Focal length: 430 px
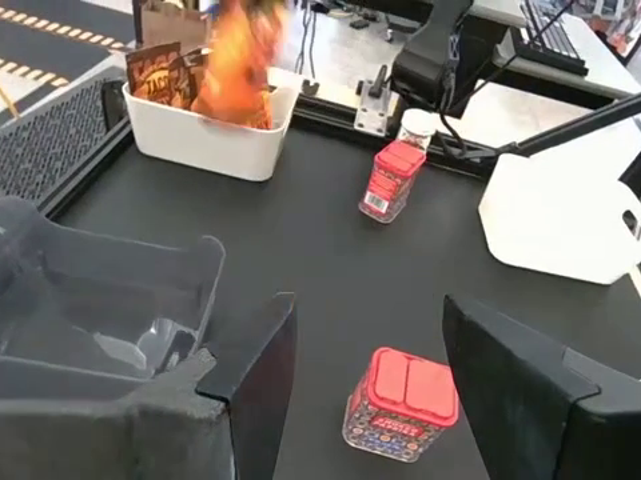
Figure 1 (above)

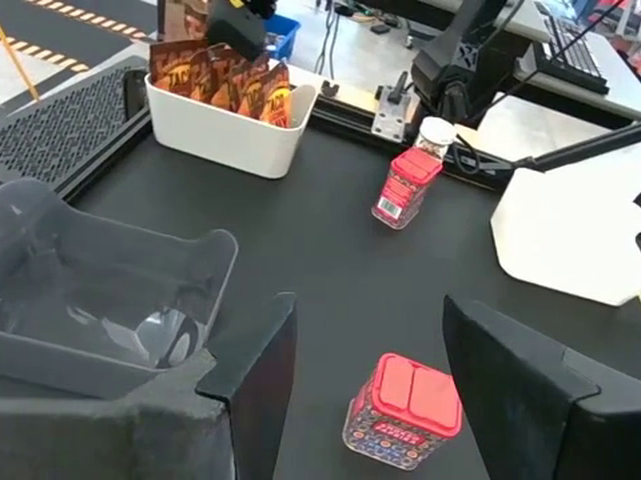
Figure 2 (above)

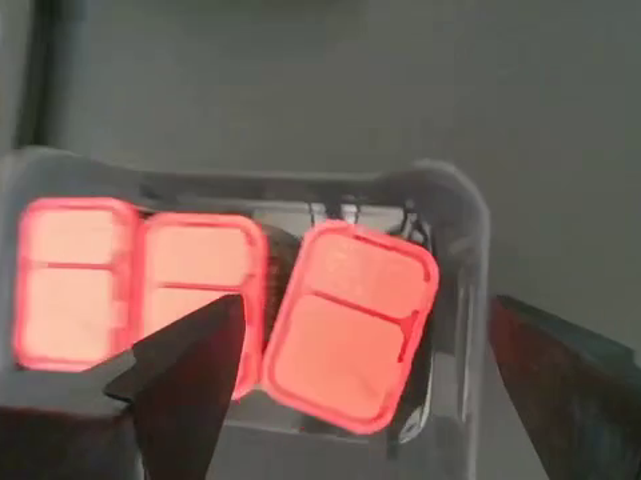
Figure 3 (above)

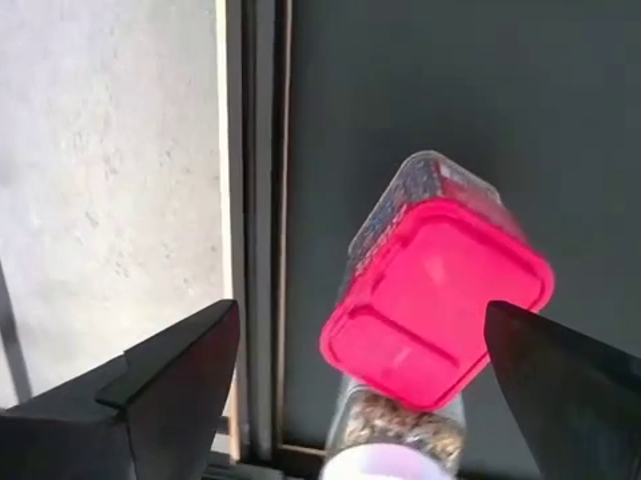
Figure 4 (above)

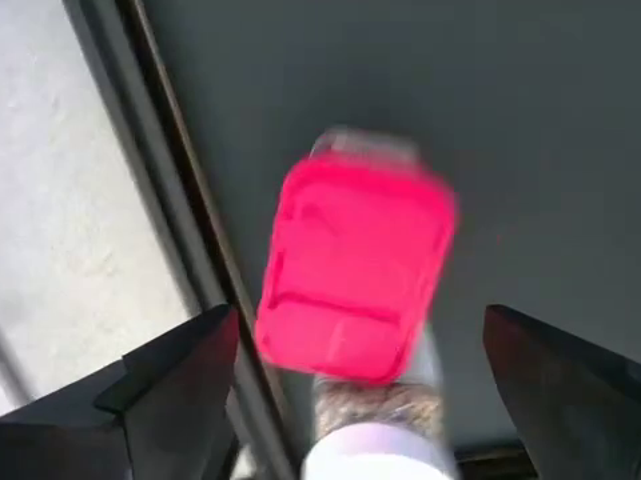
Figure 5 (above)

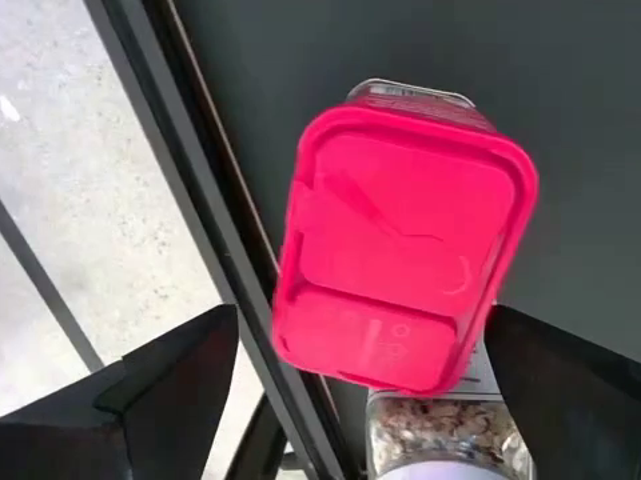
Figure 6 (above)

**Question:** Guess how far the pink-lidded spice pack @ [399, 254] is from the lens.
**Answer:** Relative to the camera, the pink-lidded spice pack @ [399, 254] sits at a depth of 84 mm.

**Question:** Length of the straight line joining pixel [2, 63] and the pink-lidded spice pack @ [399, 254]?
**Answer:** A string stretched from pixel [2, 63] to the pink-lidded spice pack @ [399, 254] would measure 1321 mm.

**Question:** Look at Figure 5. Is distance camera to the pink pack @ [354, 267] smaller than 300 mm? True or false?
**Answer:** true

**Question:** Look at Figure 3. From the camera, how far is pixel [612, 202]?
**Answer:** Pixel [612, 202] has a depth from the camera of 208 mm.

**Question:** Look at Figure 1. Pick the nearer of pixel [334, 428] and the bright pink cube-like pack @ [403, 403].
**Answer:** Comparing pixel [334, 428] with the bright pink cube-like pack @ [403, 403], the nearer to the camera is the bright pink cube-like pack @ [403, 403].

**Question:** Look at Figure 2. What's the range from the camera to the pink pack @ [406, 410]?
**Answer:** From the lens, the pink pack @ [406, 410] is about 296 mm away.

